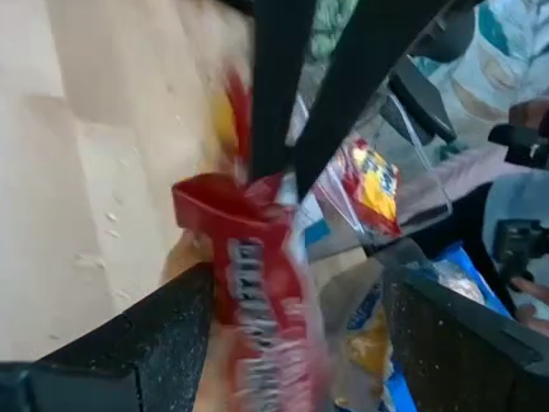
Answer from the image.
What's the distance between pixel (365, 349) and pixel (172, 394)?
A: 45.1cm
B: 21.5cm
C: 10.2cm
B
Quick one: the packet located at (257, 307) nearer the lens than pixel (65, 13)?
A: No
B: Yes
B
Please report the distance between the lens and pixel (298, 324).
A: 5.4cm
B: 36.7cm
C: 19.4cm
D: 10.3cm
D
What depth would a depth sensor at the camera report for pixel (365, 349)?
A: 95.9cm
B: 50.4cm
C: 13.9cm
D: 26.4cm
D
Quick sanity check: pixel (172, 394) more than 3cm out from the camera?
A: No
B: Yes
B
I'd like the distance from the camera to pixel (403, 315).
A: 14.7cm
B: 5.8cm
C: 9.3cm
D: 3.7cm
C
